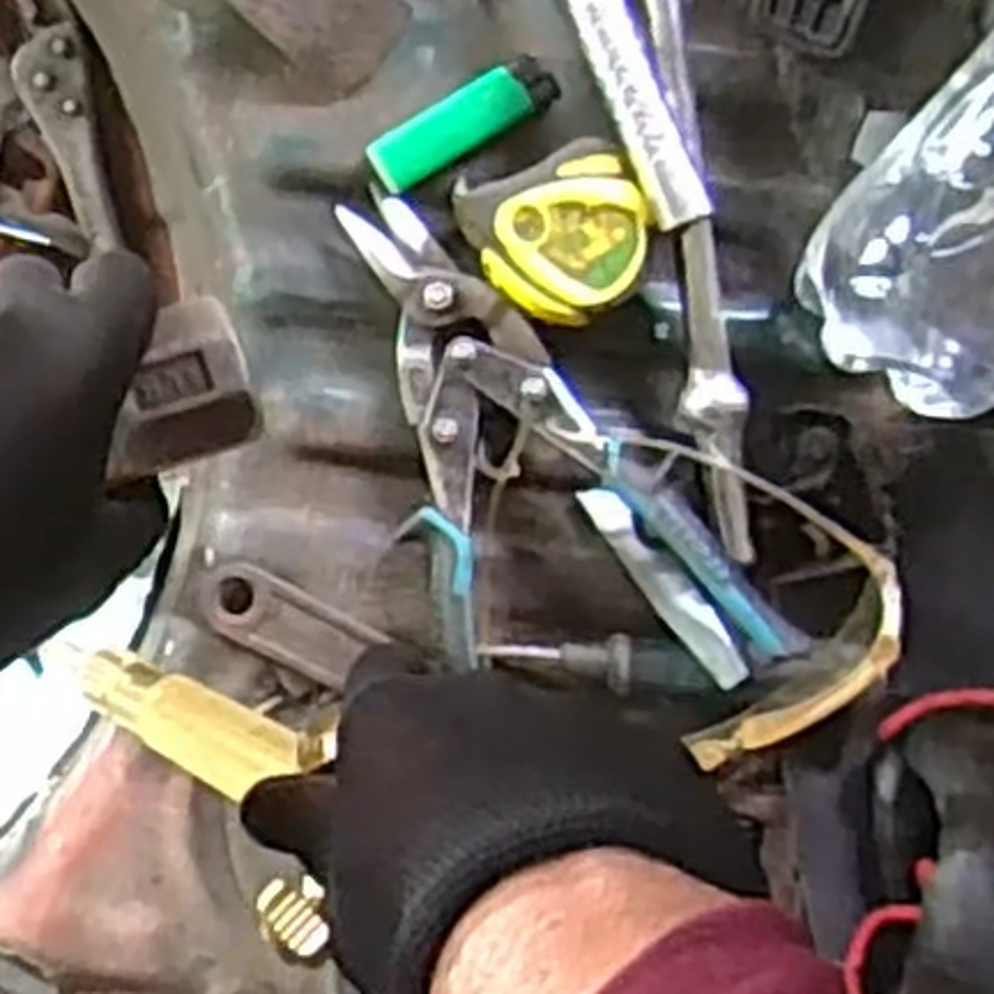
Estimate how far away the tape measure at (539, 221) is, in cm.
58.2
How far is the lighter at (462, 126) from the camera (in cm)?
60.2
